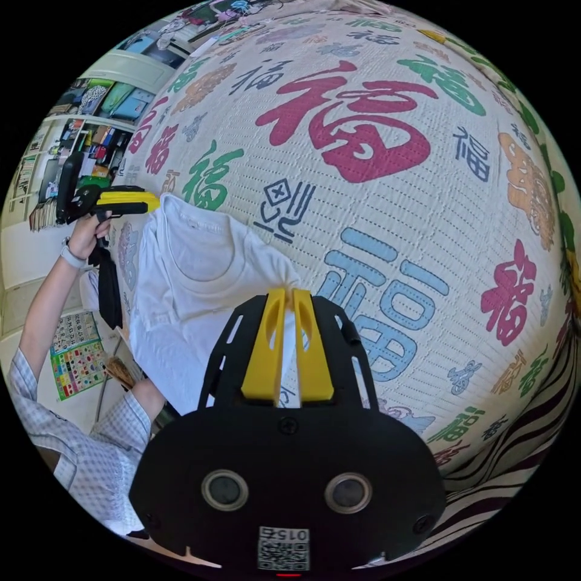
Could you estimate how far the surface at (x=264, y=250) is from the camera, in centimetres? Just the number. 18.1
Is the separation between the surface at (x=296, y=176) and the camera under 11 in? yes
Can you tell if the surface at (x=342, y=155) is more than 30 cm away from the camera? no
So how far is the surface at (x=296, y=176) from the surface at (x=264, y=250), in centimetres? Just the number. 8.9
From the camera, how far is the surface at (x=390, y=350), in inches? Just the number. 6.4
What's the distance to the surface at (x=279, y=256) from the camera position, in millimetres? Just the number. 176
